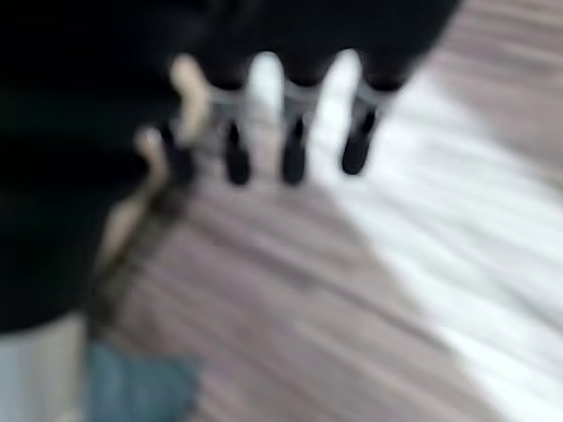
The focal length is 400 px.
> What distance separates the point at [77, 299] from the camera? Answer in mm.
68
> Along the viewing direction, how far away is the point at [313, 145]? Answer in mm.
705
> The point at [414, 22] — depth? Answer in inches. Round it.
3
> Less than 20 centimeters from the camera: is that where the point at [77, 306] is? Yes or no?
Yes.
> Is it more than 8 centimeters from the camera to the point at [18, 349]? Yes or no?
No.
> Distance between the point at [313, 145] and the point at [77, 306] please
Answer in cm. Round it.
66
